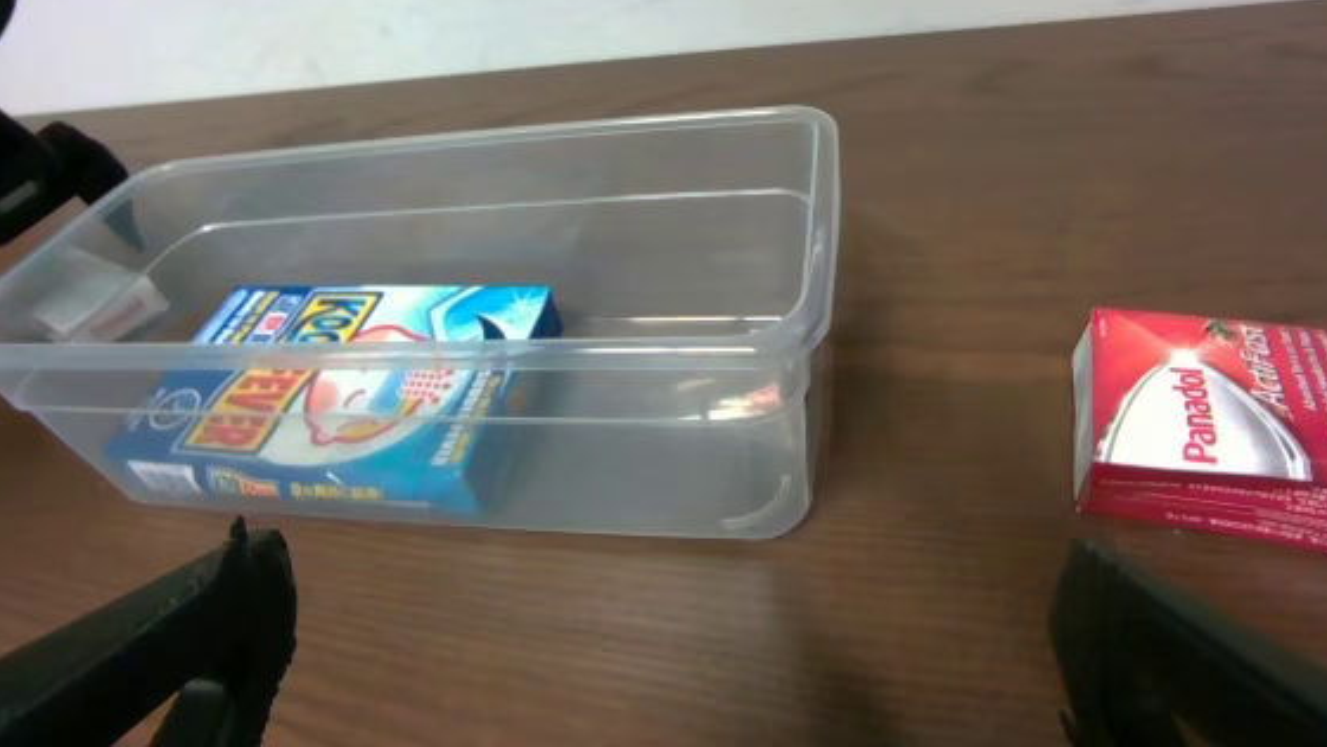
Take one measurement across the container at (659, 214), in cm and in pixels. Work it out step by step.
Actual size ≈ 15.6 cm
Edge pixels: (379, 141), (379, 518)
Size in the image = 518 − 141 = 377 px
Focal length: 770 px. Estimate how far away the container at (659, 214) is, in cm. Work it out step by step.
Distance = focal length × actual size / size in the image = 770 × 15.6 / 377 = 31.9 cm
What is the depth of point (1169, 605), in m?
0.077
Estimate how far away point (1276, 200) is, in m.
0.338
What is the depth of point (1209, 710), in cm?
6.8
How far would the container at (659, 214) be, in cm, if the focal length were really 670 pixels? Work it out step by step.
Distance = focal length × actual size / size in the image = 670 × 15.6 / 377 = 27.7 cm
